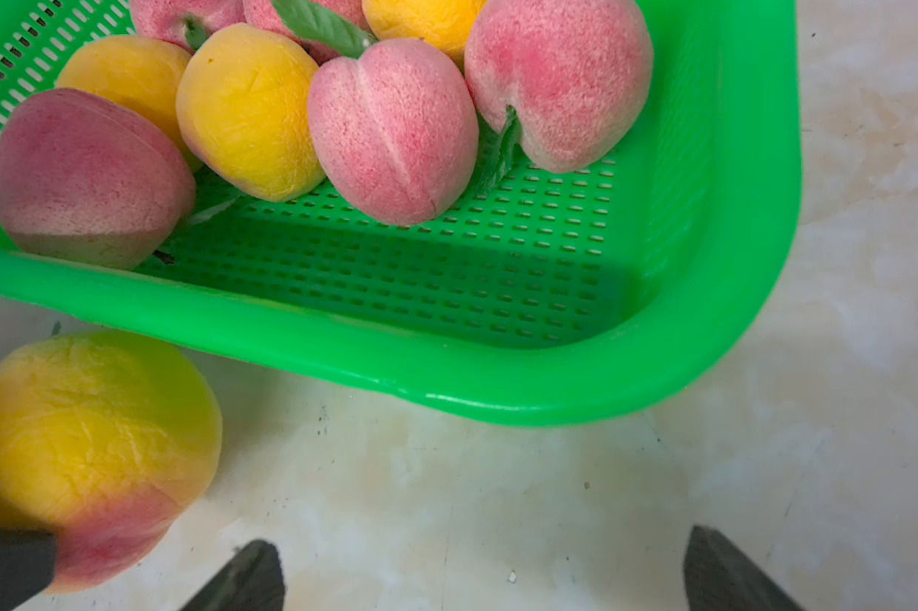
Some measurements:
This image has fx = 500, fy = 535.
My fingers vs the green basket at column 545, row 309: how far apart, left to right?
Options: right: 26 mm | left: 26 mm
right: 26 mm

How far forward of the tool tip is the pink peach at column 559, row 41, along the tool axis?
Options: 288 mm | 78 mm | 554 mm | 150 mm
150 mm

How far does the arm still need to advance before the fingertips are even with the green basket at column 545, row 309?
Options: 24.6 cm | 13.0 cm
13.0 cm

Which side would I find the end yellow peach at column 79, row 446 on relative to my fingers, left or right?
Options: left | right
left

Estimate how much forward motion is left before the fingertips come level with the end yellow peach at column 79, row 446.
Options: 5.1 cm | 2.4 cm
5.1 cm

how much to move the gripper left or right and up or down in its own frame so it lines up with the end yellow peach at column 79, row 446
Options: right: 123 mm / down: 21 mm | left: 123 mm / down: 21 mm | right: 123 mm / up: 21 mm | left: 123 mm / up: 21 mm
left: 123 mm / down: 21 mm

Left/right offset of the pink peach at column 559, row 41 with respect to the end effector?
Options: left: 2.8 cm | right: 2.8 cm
right: 2.8 cm

